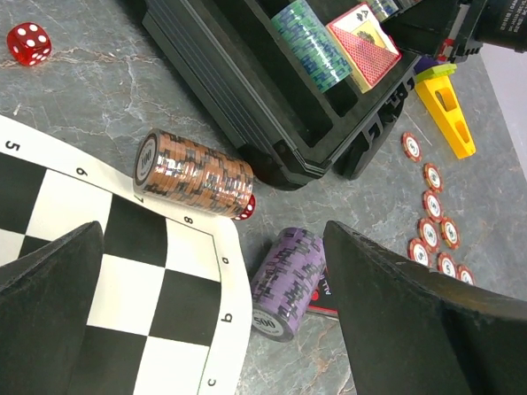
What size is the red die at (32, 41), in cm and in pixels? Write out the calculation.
Actual size ≈ 2.3 cm
Edges: (10, 53), (47, 34)
Apparent size = √((47 − 10)² + (53 − 34)²) = 42 px
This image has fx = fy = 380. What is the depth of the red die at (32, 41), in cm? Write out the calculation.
Distance from the camera = focal length × actual size / apparent size = 380 × 2.3 / 42 = 20.8 cm
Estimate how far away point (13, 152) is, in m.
0.197
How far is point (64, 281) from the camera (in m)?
0.110
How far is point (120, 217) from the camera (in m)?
0.213
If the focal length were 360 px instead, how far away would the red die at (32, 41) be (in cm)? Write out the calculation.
Distance from the camera = focal length × actual size / apparent size = 360 × 2.3 / 42 = 19.7 cm
